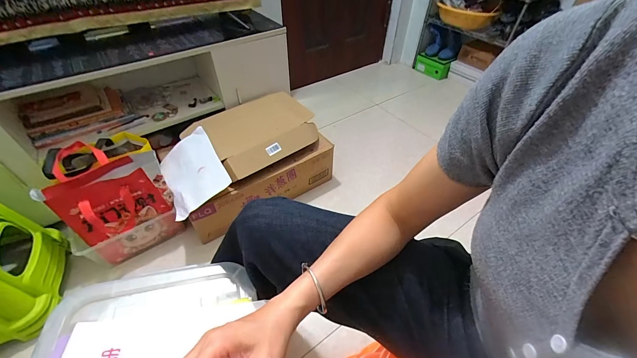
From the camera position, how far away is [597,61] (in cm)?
17.4

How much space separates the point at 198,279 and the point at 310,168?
1.946 ft

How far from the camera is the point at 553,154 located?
199 mm

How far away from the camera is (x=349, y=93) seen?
5.439 ft

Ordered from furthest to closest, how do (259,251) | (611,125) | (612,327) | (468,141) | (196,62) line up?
(196,62)
(259,251)
(468,141)
(612,327)
(611,125)

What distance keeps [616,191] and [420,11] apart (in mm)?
2114

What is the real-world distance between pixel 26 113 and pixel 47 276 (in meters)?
0.492

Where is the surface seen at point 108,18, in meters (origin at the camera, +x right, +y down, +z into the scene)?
(-0.590, -0.451, 0.777)

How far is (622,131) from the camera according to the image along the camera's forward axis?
16.1cm

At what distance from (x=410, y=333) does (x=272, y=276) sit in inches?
8.49

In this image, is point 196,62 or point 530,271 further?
point 196,62

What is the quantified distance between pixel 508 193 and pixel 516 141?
43mm

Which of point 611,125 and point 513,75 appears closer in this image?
point 611,125

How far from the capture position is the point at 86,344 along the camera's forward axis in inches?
15.97

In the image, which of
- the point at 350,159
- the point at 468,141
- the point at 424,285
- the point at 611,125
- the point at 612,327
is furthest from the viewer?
the point at 350,159

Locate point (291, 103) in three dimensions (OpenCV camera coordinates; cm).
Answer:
(-10.2, -28.8, 106.2)

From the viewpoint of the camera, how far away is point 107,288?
49.8 cm

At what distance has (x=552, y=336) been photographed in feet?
0.611

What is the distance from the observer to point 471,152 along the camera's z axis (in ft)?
0.894

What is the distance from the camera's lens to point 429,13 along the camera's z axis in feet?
5.516

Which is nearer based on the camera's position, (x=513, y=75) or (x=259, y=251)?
(x=513, y=75)

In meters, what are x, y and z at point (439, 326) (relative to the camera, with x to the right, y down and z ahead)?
(0.157, 0.191, 0.359)

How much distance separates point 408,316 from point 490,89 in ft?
1.008
